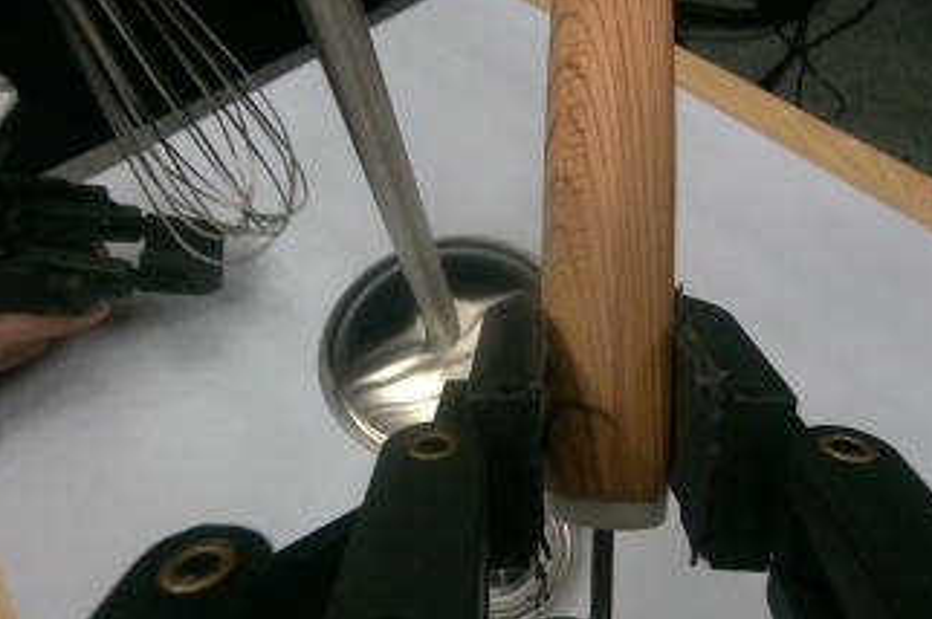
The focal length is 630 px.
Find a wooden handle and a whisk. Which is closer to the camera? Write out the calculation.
Wooden handle: pixel (606, 241), depth ~ 9.6 cm
Whisk: pixel (215, 169), depth ~ 44.3 cm
Depths: 9.6 < 44.3
Closer: wooden handle
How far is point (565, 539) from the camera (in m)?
0.289
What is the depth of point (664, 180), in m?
0.099
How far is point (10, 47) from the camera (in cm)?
104.7
